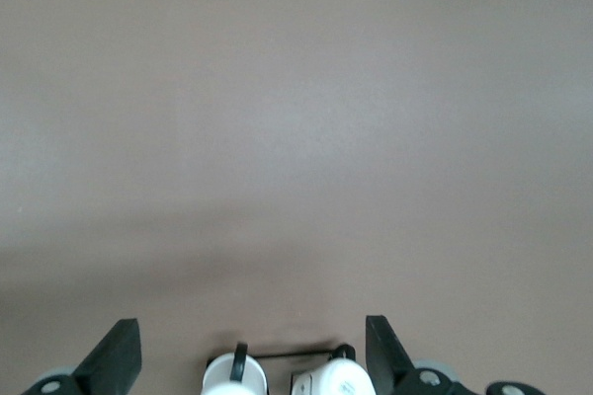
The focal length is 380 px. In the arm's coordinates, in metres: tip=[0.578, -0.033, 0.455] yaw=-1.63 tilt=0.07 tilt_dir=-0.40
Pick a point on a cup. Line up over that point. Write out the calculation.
Cup: at (233, 382)
Going straight down, the gripper lands at: (263, 207)
Error right in the picture ~ -0.041 m
Error up in the picture ~ -0.216 m
Picture right, in the arm's axes = (cos(yaw), sin(yaw)) = (cos(-1.63), sin(-1.63)) = (-0.059, -0.998)
Picture up, in the arm's axes = (-sin(yaw), cos(yaw)) = (0.998, -0.059)
Move = error right * picture right + error up * picture up = -0.041 * (-0.059, -0.998) + (-0.216) * (0.998, -0.059) = (-0.213, 0.054) m
New position = tip + move = (0.578, -0.033) + (-0.213, 0.054) = (0.365, 0.021) m
Length of the move = sqrt((-0.213)**2 + 0.054**2) = 0.220 m
Lined up before the move (within 0.02 m)? 0.220 >= 0.02, so no
